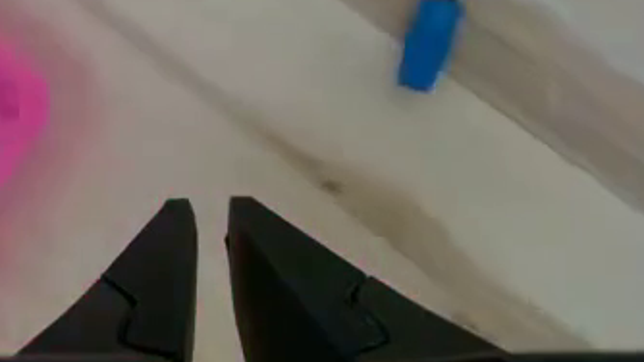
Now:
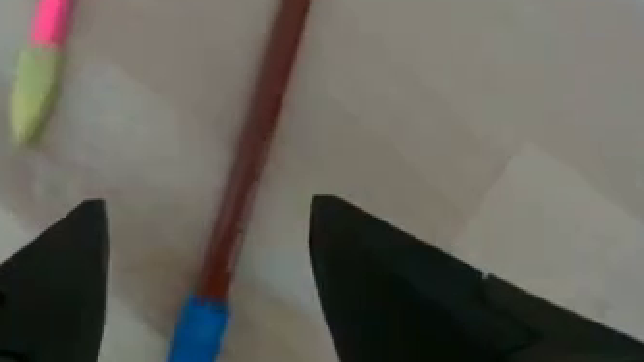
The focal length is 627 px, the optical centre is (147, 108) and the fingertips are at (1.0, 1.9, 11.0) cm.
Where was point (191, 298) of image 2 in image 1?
[425, 0]
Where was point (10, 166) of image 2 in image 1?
out of view
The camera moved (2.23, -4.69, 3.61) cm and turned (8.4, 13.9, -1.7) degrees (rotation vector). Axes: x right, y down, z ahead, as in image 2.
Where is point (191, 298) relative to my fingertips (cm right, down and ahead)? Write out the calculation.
Same point in image 1: (425, 0)
Lens distortion: small
Without the rotation = (425, 0) rotated by (-8.4, -13.9, 1.7) degrees = (257, 103)
Shift in y = 103 - 298 = -195 px
Pixels from centre = 103 - 108 = -5 px
Depth = (focal length · move down - pixels from centre · move ahead) / shift = (627 · (-4.69) - (-5) · 3.61) / (-195) = (-2940.63 - (-18.05)) / (-195) = -2922.58 / (-195) = 15.0 cm
Right of the camera = (x - centre x) · depth / focal length = (191 - 147) · 15.0 / 627 = 1.1 cm
Down from the camera = (y - centre y) · depth / focal length = (298 - 108) · 15.0 / 627 = 4.5 cm
Offset = (right, down, depth) - fingertips = (1.1, 4.5, 15.0) - (1.0, 1.9, 11.0) = (0.1, 2.6, 4.0) cm
Is that point where the fingertips would close? no
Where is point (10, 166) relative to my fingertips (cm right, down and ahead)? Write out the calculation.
Same point in image 1: out of view, so can't triangulate
Estimated depth ≈ 15.8 cm
Right of the camera = (x - centre x) · depth / focal length = (10 - 147) · 15.8 / 627 = -3.5 cm
Down from the camera = (y - centre y) · depth / focal length = (166 - 108) · 15.8 / 627 = 1.5 cm
Offset = (right, down, depth) - fingertips = (-3.5, 1.5, 15.8) - (1.0, 1.9, 11.0) = (-4.5, -0.4, 4.8) cm
Is that point where the fingertips would close? no
